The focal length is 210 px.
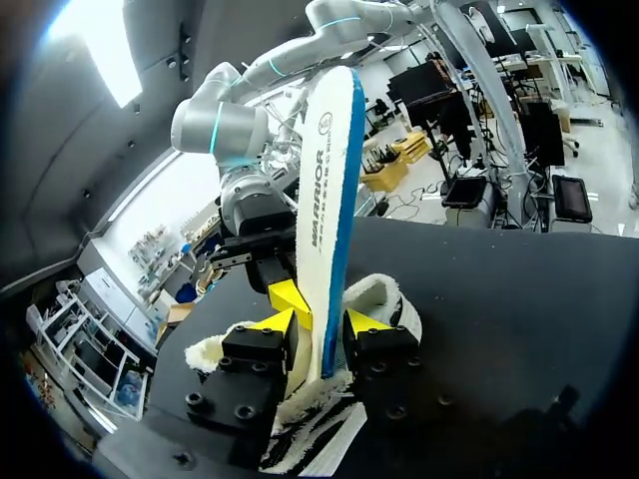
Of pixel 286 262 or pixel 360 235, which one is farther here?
pixel 360 235

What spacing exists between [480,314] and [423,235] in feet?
0.445

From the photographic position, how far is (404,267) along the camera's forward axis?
0.737 feet

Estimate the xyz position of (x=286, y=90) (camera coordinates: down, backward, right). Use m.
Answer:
(-1.021, -1.233, -0.251)

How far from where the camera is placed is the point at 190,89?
250.0 cm

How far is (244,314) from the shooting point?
0.354 meters

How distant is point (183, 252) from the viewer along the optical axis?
3.524 metres

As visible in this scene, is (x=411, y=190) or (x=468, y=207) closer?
(x=468, y=207)

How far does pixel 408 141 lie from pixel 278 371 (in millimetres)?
2837

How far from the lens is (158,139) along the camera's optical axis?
298.9cm

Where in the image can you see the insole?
(324, 210)

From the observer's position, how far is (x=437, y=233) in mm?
232

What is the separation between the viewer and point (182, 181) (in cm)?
370.5

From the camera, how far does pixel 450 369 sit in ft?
0.361

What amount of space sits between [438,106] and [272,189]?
1419 millimetres

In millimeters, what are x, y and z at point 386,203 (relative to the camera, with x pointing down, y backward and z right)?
(-296, -1939, 625)

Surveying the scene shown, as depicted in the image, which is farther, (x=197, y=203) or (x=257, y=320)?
(x=197, y=203)

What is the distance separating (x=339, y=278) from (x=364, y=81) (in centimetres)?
714.1
